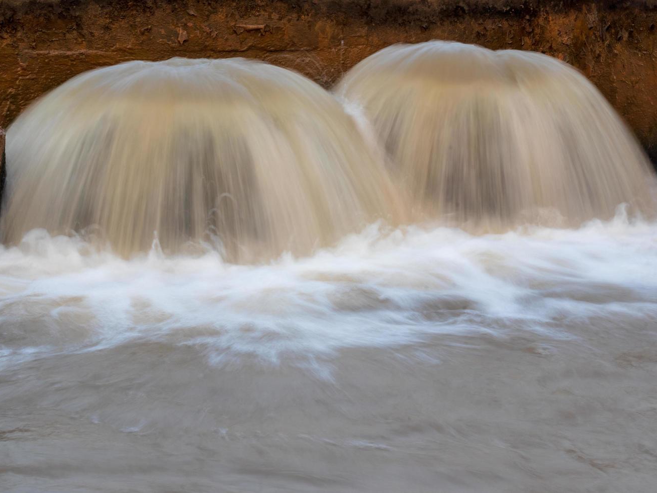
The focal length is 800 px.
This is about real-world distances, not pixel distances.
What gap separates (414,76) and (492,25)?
1096mm

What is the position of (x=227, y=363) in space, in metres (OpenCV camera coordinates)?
(-0.27, 0.31, 2.16)

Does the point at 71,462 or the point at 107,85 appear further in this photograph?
the point at 107,85

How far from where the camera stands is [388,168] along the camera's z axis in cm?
387

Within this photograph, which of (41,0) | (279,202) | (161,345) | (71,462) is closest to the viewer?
(71,462)

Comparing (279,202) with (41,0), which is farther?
(41,0)

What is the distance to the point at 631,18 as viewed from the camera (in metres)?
4.61

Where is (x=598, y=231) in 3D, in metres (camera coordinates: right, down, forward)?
(1.29, -0.07, 3.84)

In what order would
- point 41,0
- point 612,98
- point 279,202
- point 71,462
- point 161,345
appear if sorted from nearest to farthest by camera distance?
1. point 71,462
2. point 161,345
3. point 279,202
4. point 41,0
5. point 612,98

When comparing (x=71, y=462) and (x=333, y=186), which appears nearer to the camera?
(x=71, y=462)

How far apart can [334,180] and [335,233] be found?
0.86ft

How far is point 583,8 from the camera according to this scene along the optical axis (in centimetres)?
463

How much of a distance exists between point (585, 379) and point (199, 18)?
9.81ft

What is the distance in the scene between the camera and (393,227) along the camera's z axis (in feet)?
11.9

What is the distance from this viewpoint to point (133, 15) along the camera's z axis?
4.15 meters

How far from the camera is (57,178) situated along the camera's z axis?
3305mm

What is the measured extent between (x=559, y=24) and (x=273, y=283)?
2848mm

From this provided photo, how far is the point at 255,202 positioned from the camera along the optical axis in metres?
3.30

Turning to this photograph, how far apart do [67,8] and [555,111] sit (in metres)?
2.50

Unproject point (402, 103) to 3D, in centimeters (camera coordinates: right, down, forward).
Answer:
(37, -71, 399)

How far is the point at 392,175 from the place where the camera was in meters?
3.87

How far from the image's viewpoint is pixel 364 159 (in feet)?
12.3

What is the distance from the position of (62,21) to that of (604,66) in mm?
3041
